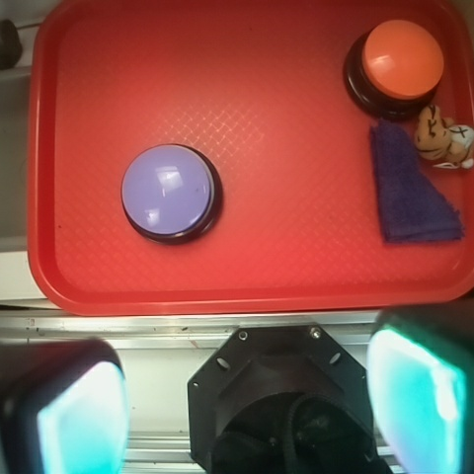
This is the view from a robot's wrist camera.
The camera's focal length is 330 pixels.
Give the 3D distance separating the orange button seen at <402, 56> and the red tray seen at <235, 79>. (in m)
0.148 meters
Give the 3D distance separating the purple cloth seen at <416, 212> and the purple button seen at <172, 187>. (in m)
0.212 meters
Find the true width of the orange button seen at <402, 56>. (in m)
0.071 meters
narrower than 0.041 meters, the purple button seen at <172, 187>? True or false?
false
